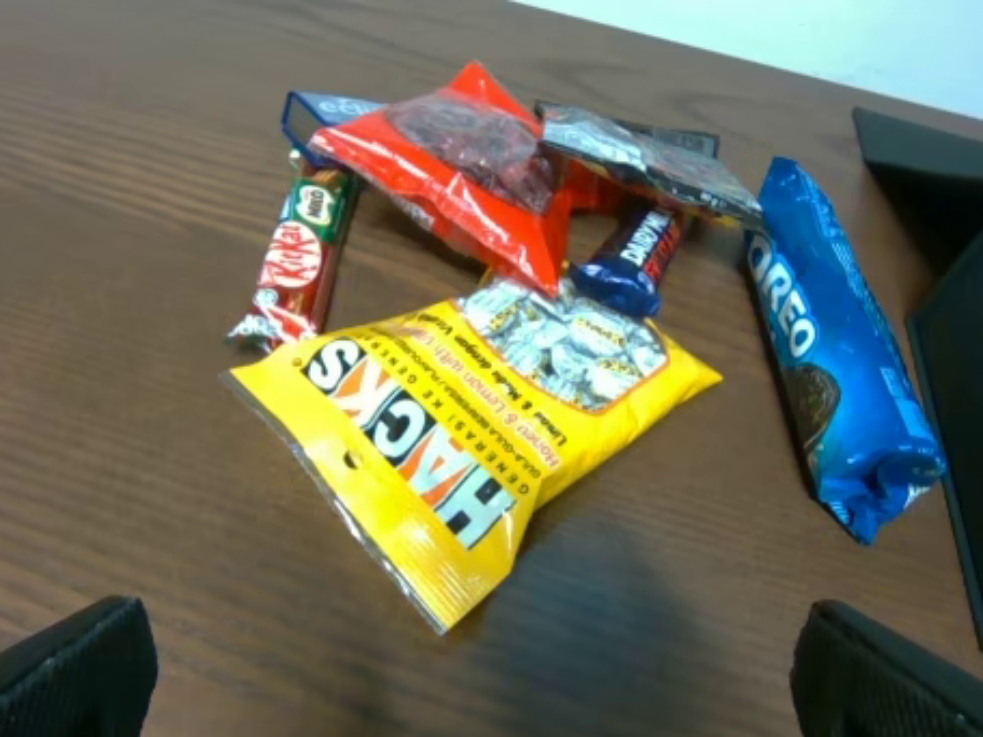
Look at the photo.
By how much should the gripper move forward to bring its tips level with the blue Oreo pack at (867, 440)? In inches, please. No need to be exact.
6
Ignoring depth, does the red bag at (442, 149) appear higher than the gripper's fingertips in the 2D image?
yes
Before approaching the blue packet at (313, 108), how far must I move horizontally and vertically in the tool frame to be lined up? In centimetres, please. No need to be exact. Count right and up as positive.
-7, 5
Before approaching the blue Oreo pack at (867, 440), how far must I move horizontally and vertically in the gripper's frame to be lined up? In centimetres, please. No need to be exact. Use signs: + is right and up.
14, -5
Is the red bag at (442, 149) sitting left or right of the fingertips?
left
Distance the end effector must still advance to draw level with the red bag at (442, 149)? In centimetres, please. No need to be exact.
23
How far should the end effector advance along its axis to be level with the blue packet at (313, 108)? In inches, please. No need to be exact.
11
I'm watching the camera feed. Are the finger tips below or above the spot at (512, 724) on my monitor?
above
